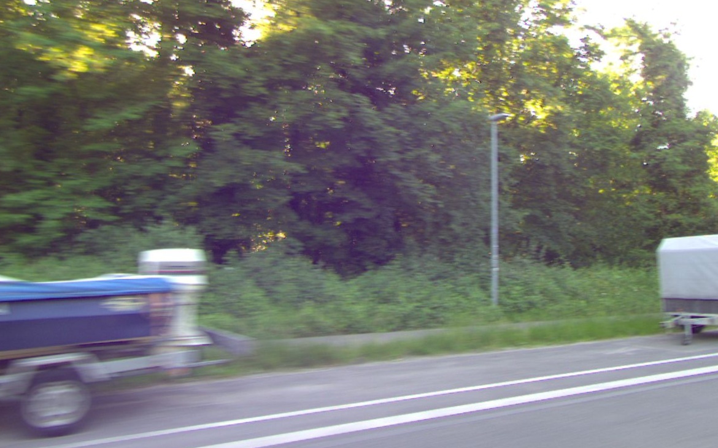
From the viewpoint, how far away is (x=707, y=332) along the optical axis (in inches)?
495

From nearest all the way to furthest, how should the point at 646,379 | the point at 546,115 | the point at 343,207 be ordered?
the point at 646,379 → the point at 343,207 → the point at 546,115

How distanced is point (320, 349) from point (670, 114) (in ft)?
73.5

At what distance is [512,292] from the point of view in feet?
57.1

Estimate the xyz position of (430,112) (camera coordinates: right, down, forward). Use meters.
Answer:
(1.93, -2.97, 16.97)

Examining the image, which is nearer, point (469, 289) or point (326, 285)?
point (326, 285)

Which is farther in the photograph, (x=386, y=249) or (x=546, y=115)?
(x=546, y=115)

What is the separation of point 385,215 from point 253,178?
4581 mm

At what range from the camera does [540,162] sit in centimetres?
2435

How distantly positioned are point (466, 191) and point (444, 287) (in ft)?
19.1

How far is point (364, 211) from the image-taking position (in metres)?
18.2

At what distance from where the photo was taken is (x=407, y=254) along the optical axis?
60.2 feet

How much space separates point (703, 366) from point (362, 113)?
35.0 ft

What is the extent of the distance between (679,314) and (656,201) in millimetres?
17898

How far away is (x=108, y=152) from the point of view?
17348 millimetres

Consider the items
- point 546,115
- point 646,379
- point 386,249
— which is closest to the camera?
point 646,379

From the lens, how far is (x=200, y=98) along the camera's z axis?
15.8 meters

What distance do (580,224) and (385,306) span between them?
1525cm

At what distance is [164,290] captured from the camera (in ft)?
18.8

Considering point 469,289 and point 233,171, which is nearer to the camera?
point 233,171

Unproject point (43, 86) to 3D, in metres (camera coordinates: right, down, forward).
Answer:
(-7.72, -3.25, 14.31)

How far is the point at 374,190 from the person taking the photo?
1914 cm

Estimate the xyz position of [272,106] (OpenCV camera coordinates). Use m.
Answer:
(-2.29, -2.95, 15.68)
